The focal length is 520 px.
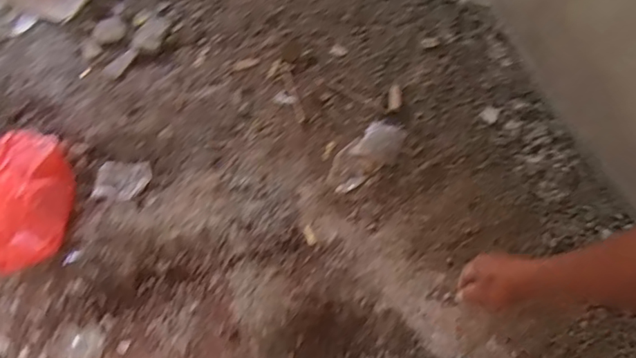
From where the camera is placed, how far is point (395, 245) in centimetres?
136.1

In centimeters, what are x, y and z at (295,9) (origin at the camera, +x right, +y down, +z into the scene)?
(-7.4, -55.9, 171.1)

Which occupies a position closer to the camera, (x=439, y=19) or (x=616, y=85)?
(x=616, y=85)

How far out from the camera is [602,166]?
1326 millimetres

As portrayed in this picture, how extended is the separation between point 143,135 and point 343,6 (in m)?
0.769

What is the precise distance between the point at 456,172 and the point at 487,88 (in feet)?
0.910

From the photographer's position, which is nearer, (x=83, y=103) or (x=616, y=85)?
(x=616, y=85)

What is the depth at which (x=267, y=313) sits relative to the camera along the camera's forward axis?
1.198 meters

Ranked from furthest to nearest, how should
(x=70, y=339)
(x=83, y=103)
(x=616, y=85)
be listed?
(x=83, y=103), (x=70, y=339), (x=616, y=85)

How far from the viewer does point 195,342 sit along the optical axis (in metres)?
1.239

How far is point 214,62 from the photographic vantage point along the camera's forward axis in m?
1.620

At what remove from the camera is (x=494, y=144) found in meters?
1.477

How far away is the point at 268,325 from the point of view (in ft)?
3.930

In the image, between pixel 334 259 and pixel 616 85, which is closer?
pixel 616 85

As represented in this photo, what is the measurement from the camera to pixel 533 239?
1.378 m

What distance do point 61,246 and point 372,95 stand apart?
0.937m

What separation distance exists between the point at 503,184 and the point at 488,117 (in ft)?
0.679

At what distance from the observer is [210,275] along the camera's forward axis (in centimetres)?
132.4

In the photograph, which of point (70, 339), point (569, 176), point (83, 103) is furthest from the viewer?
point (83, 103)

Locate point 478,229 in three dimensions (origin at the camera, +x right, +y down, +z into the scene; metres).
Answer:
(0.434, 0.135, 1.402)

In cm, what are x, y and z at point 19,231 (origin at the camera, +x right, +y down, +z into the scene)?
(-77.4, 13.5, 134.5)

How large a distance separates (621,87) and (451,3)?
60.5 centimetres

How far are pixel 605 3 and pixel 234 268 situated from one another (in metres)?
1.006
